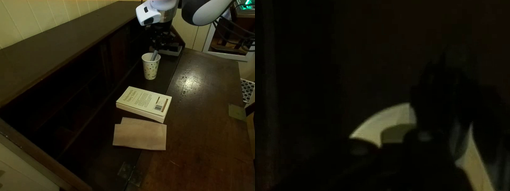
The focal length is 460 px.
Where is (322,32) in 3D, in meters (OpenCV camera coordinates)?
(-0.046, -0.048, 0.347)

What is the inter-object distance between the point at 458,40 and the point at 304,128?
13.0 centimetres

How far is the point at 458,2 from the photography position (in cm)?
33.2

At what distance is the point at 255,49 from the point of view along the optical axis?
351mm

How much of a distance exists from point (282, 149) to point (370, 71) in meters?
0.087

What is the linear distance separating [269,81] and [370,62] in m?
0.078

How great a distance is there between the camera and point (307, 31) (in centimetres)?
34.9

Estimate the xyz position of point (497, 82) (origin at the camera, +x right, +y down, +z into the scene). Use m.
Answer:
(0.080, -0.009, 0.322)

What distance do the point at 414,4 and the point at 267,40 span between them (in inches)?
4.56

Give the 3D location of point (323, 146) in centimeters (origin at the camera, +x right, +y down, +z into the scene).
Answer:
(-4.3, 3.7, 34.0)

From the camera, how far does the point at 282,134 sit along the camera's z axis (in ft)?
1.134

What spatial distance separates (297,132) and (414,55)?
0.339ft

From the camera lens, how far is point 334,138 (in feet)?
1.113

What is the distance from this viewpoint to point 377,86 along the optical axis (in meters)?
0.337

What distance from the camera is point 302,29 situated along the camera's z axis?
350 millimetres

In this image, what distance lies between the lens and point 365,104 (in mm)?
337

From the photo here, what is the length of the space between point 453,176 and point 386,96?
235 mm

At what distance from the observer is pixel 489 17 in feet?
1.072
